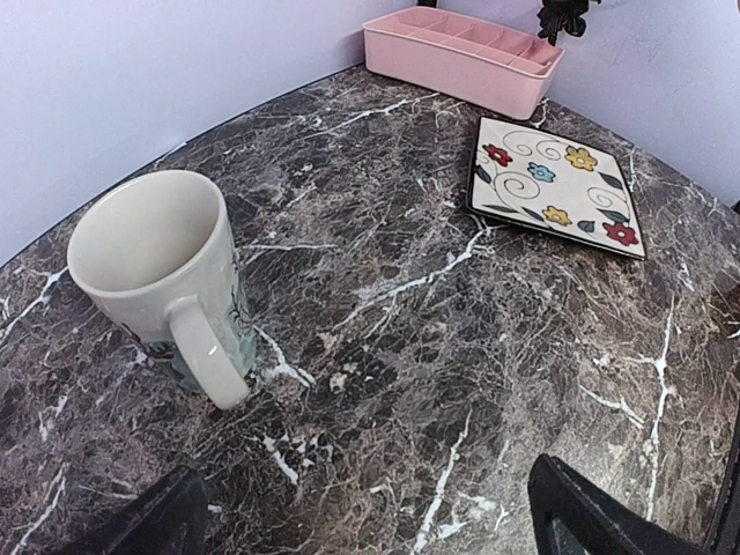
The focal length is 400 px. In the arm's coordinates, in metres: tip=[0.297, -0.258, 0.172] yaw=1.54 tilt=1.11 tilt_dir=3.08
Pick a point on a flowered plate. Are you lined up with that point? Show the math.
Flowered plate: pixel (540, 179)
Spot straight below the gripper: (355, 528)
Gap right in the image ≈ 0.217 m
Gap up in the image ≈ 0.343 m
Image right, in the arm's axes = (cos(yaw), sin(yaw)) = (cos(1.54), sin(1.54)) = (0.031, 1.000)
Image up, in the arm's axes = (-sin(yaw), cos(yaw)) = (-1.000, 0.031)
Move = gap right × image right + gap up × image up = 0.217 × (0.031, 1.000) + 0.343 × (-1.000, 0.031) = (-0.336, 0.228) m
Target = tip + move = (0.297, -0.258) + (-0.336, 0.228) = (-0.039, -0.030) m
Length of the move = √((-0.336)² + 0.228²) = 0.406 m
Lined up (within 0.02 m)? 0.406 ≥ 0.02, so no
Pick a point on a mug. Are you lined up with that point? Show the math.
Mug: pixel (150, 253)
Spot straight below the gripper: (355, 528)
Gap right in the image ≈ -0.137 m
Gap up in the image ≈ 0.146 m
Image right, in the arm's axes = (cos(yaw), sin(yaw)) = (cos(1.54), sin(1.54)) = (0.031, 1.000)
Image up, in the arm's axes = (-sin(yaw), cos(yaw)) = (-1.000, 0.031)
Move = gap right × image right + gap up × image up = -0.137 × (0.031, 1.000) + 0.146 × (-1.000, 0.031) = (-0.150, -0.132) m
Target = tip + move = (0.297, -0.258) + (-0.150, -0.132) = (0.147, -0.390) m
Length of the move = √((-0.150)² + (-0.132)²) = 0.200 m
Lined up (within 0.02 m)? 0.200 ≥ 0.02, so no
